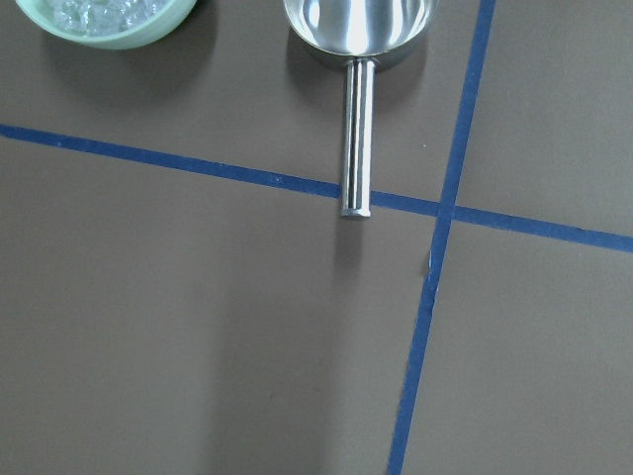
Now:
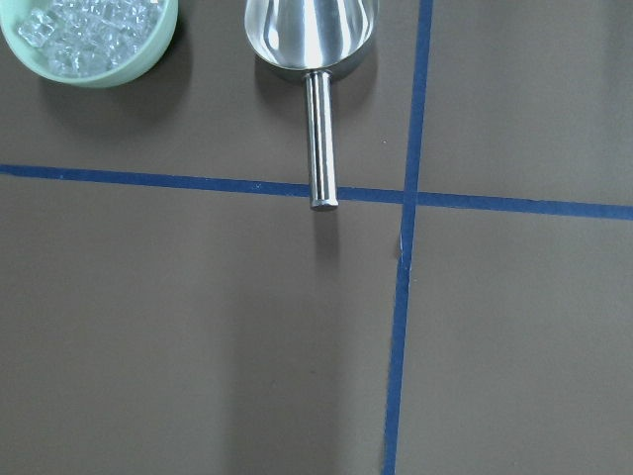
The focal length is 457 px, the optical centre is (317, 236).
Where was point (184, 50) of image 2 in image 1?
[210, 14]
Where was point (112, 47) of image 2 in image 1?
[128, 3]
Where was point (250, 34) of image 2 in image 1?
[288, 4]
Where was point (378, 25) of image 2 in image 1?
[434, 12]
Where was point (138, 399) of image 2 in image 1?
[126, 396]
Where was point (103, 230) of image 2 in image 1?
[101, 208]
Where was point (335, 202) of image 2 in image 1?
[368, 213]
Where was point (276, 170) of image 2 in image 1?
[300, 164]
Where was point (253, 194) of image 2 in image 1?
[272, 187]
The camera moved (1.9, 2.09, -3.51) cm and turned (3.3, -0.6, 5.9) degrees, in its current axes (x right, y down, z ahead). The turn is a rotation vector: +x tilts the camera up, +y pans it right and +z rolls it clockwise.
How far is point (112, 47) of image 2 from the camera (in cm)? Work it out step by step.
In image 1: (128, 3)
Lens distortion: small
Corrected for the turn = (128, 3) rotated by (-3.3, 0.6, -5.9) degrees = (117, 56)
Disparity in y = 56 - 47 = 9 px, too small to triangulate
Depth by eye ~ 34.1 cm
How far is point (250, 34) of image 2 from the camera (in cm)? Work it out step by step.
In image 1: (288, 4)
Lens distortion: small
Corrected for the turn = (288, 4) rotated by (-3.3, 0.6, -5.9) degrees = (272, 40)
Disparity in x = 272 - 250 = 22 px
Pixels from centre = 272 - 317 = -45 px
Depth = (focal length * move right - pixels from centre * move ahead) / disparity = (457 * 1.9 - (-45) * (-3.51)) / 22 = (868.3 - 157.95) / 22 = 710.35 / 22 = 32.3 cm
